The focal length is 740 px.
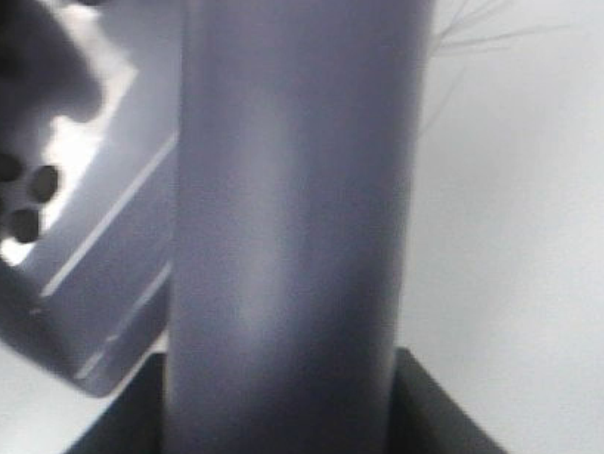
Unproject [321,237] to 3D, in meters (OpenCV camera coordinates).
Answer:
(0.002, 0.001, 0.091)

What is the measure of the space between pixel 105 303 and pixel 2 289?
28mm

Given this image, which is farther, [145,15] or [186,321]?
[145,15]

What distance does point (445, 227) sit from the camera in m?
0.22

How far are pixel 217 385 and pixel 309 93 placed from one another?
0.04 m

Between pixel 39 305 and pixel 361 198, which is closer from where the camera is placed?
pixel 361 198

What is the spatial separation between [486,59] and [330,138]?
0.450 ft

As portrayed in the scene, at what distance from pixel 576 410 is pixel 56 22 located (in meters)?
0.19

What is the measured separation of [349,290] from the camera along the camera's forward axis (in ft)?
0.31

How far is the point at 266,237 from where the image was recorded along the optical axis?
0.09 meters

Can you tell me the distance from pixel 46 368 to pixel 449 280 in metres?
0.12

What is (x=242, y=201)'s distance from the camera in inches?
3.58

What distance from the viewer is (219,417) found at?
0.308ft

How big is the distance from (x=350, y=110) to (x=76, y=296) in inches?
5.40

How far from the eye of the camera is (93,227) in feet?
0.67

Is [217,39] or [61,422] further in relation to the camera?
[61,422]

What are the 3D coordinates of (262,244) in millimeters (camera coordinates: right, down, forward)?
(-5, 2, 91)

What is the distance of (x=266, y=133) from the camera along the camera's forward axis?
8.9cm

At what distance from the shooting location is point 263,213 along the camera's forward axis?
0.09 m

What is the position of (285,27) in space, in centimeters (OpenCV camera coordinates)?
(-0.2, -2.4, 8.7)

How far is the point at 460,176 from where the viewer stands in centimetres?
21.5
